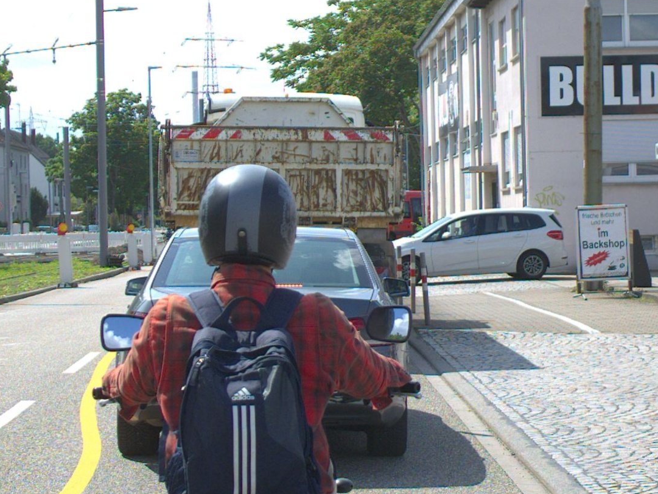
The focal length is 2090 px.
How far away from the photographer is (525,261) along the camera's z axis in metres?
46.3

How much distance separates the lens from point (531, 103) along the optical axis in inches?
2072

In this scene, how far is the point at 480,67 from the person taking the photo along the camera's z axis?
68.1 meters

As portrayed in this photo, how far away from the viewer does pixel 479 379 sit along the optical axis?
19.3 m

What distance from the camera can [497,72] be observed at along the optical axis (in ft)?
195

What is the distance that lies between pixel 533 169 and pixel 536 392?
116ft

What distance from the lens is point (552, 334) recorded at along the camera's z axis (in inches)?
993

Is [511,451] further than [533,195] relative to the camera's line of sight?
No

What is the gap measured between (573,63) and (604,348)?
27796 mm

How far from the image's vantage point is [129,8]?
69906 millimetres

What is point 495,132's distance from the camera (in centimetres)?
6191

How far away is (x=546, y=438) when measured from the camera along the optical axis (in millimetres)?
14241

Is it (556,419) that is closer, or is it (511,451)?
(511,451)

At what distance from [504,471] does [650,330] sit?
1288 cm

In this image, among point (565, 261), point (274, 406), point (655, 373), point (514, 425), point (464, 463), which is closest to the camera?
point (274, 406)

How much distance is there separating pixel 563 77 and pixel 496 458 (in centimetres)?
3691

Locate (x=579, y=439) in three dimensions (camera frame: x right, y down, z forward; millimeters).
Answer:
(1671, 1272, 13896)

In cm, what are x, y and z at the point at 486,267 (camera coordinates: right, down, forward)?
(349, 45, 4626)

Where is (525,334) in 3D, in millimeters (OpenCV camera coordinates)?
(2387, 1057, 25321)

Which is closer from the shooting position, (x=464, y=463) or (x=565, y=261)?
(x=464, y=463)

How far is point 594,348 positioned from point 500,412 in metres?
6.59

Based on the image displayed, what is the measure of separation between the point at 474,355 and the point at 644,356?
1.93 metres

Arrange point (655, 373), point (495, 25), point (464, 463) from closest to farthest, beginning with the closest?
point (464, 463) → point (655, 373) → point (495, 25)
